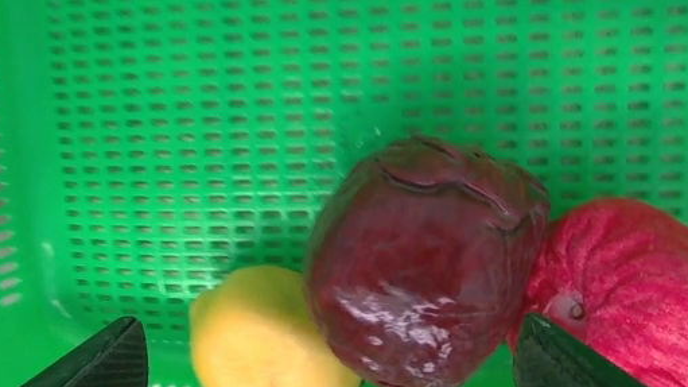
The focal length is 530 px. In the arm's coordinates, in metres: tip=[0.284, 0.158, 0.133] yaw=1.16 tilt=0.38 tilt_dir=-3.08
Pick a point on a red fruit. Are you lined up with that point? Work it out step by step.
Red fruit: at (426, 242)
Where the gripper would land: (364, 250)
Gap right in the image ≈ 0.017 m
Gap up in the image ≈ 0.004 m
Image right, in the arm's axes = (cos(yaw), sin(yaw)) = (cos(1.16), sin(1.16)) = (0.399, 0.917)
Image up, in the arm's axes = (-sin(yaw), cos(yaw)) = (-0.917, 0.399)
Move = gap right × image right + gap up × image up = 0.017 × (0.399, 0.917) + 0.004 × (-0.917, 0.399) = (0.003, 0.017) m
Goal = tip + move = (0.284, 0.158) + (0.003, 0.017) = (0.287, 0.175) m
Distance to move = √(0.003² + 0.017²) = 0.017 m
Lined up (within 0.02 m)? 0.017 < 0.02, so yes
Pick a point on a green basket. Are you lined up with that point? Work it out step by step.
Green basket: at (154, 30)
Where the gripper would land: (364, 250)
Gap right in the image ≈ -0.097 m
Gap up in the image ≈ 0.071 m
Image right, in the arm's axes = (cos(yaw), sin(yaw)) = (cos(1.16), sin(1.16)) = (0.399, 0.917)
Image up, in the arm's axes = (-sin(yaw), cos(yaw)) = (-0.917, 0.399)
Move = gap right × image right + gap up × image up = -0.097 × (0.399, 0.917) + 0.071 × (-0.917, 0.399) = (-0.104, -0.061) m
Goal = tip + move = (0.284, 0.158) + (-0.104, -0.061) = (0.180, 0.097) m
Distance to move = √((-0.104)² + (-0.061)²) = 0.121 m
Lined up (within 0.02 m)? 0.121 ≥ 0.02, so no
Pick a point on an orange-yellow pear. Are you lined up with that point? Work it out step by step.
Orange-yellow pear: at (264, 360)
Where the gripper would land: (364, 250)
Gap right in the image ≈ -0.037 m
Gap up in the image ≈ -0.048 m
Image right, in the arm's axes = (cos(yaw), sin(yaw)) = (cos(1.16), sin(1.16)) = (0.399, 0.917)
Image up, in the arm's axes = (-sin(yaw), cos(yaw)) = (-0.917, 0.399)
Move = gap right × image right + gap up × image up = -0.037 × (0.399, 0.917) + (-0.048) × (-0.917, 0.399) = (0.029, -0.053) m
Goal = tip + move = (0.284, 0.158) + (0.029, -0.053) = (0.313, 0.105) m
Distance to move = √(0.029² + (-0.053)²) = 0.060 m
Lined up (within 0.02 m)? 0.060 ≥ 0.02, so no
